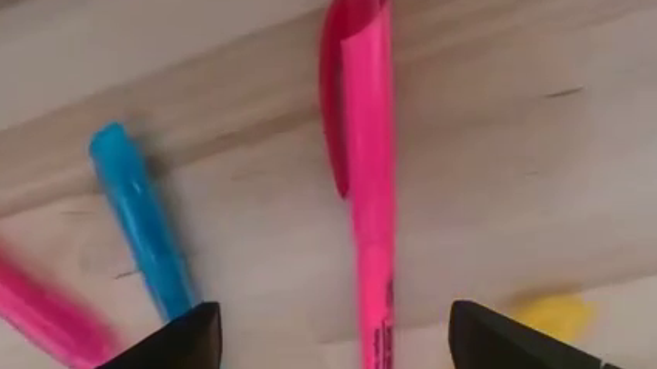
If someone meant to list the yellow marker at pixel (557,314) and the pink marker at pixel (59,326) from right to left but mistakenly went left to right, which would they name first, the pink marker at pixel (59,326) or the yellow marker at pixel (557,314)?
the pink marker
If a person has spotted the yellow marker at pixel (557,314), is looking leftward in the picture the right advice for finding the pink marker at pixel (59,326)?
yes
